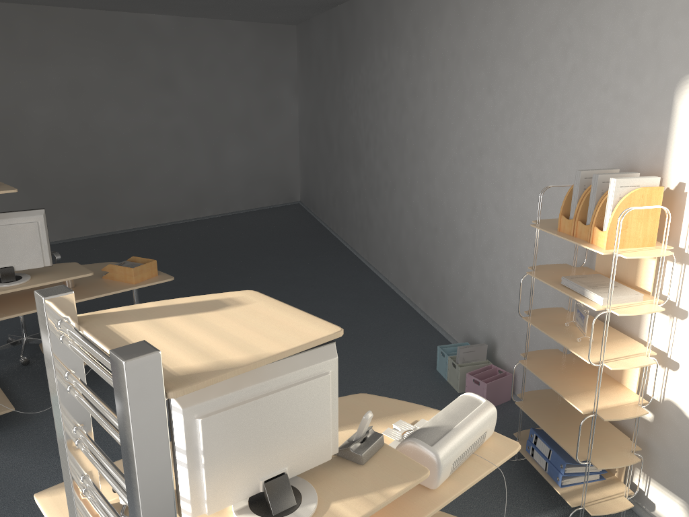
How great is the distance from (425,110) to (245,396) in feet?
13.1

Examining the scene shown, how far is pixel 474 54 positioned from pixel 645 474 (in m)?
2.89

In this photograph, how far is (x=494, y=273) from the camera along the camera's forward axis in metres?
4.20

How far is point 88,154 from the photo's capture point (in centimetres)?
810

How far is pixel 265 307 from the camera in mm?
1614

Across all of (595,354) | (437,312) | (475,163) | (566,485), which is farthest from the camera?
(437,312)

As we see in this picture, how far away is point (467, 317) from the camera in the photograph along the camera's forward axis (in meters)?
4.66

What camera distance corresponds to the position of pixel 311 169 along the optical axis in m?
9.69

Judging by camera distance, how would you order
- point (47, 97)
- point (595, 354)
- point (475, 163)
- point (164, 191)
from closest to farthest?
point (595, 354)
point (475, 163)
point (47, 97)
point (164, 191)

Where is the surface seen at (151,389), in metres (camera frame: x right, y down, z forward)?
(-0.37, 0.25, 1.14)

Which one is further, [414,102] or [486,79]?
[414,102]

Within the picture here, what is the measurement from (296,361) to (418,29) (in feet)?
13.7

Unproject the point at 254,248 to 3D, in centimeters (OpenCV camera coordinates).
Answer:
(-118, -14, 779)

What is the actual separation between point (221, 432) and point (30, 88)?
7.38m

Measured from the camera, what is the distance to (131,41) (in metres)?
8.18

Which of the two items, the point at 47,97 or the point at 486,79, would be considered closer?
the point at 486,79

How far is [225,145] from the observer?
9499mm

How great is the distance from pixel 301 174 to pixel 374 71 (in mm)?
4286

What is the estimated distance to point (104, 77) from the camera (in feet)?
26.4

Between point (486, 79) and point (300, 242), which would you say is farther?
point (300, 242)

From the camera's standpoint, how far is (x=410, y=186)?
18.3 ft

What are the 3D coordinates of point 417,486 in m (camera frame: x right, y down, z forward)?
(0.25, 0.78, 2.04)

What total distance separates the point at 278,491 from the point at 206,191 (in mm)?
8190
